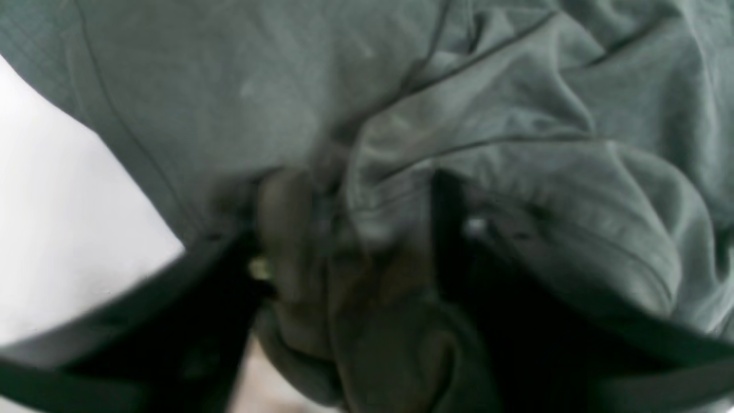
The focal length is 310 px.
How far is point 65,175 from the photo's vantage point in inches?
5.45

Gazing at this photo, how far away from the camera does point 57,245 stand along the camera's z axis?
137 mm

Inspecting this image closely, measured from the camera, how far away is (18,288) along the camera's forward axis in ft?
0.44

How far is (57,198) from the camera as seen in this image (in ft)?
0.45

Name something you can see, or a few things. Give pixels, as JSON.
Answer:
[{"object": "t-shirt", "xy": [229, 86]}]
